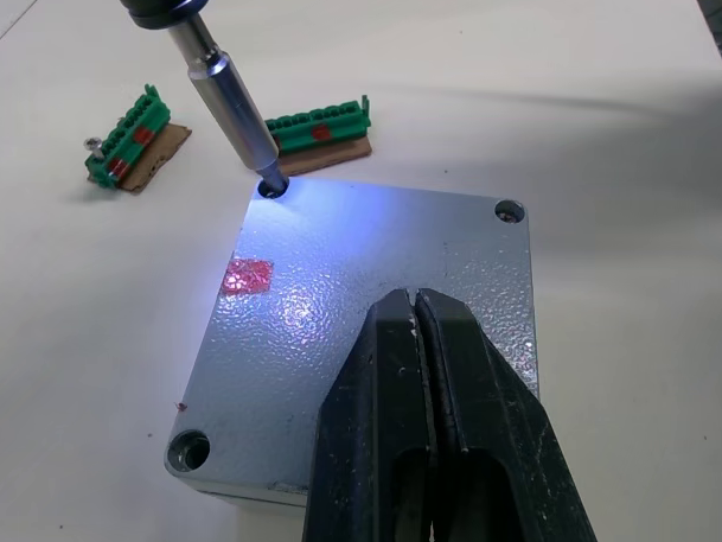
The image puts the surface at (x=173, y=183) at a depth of 8.1 in.
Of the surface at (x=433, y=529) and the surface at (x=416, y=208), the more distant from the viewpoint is the surface at (x=416, y=208).
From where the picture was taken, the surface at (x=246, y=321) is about 4.1 in away.
